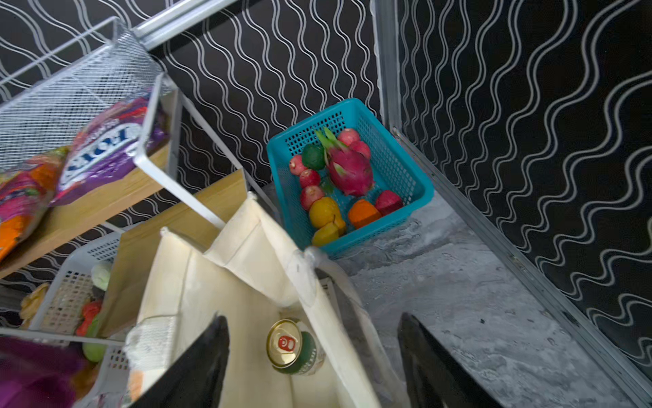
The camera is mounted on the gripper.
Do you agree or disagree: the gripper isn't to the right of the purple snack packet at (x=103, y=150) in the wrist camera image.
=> Disagree
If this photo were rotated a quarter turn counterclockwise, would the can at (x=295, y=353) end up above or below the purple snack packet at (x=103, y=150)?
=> Above
